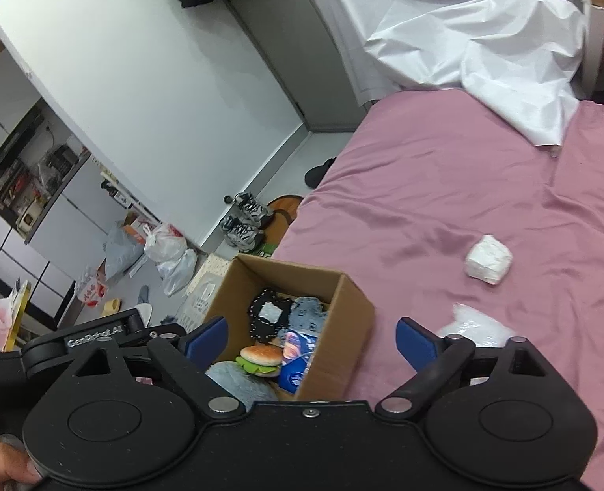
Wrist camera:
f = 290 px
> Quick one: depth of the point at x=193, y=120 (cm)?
118
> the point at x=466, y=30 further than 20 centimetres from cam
Yes
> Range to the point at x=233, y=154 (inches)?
54
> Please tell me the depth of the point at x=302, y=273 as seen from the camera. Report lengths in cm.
30
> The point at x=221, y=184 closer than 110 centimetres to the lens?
No
